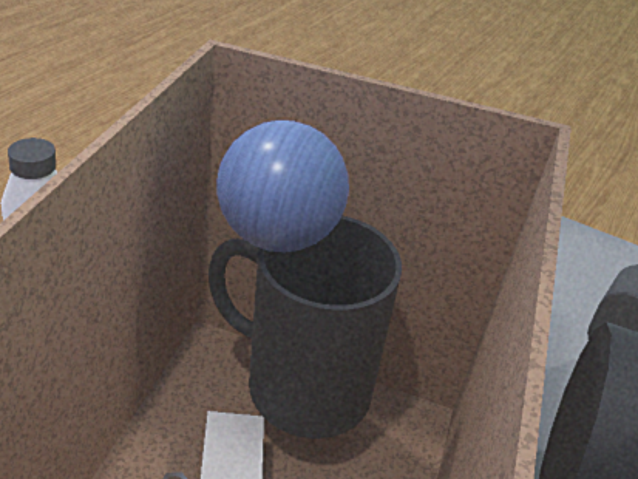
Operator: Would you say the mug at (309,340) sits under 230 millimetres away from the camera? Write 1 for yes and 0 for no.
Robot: 0
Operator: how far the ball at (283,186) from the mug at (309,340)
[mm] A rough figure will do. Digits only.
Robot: 83
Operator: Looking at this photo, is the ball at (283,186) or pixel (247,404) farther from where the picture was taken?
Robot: pixel (247,404)
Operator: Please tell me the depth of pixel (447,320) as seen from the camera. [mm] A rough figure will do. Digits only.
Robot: 492
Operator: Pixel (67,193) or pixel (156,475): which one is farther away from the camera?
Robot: pixel (156,475)
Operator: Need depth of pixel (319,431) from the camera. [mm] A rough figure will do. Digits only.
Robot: 438
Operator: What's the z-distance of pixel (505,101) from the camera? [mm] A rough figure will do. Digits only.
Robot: 2728
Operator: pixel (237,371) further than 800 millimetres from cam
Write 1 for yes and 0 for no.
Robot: 0
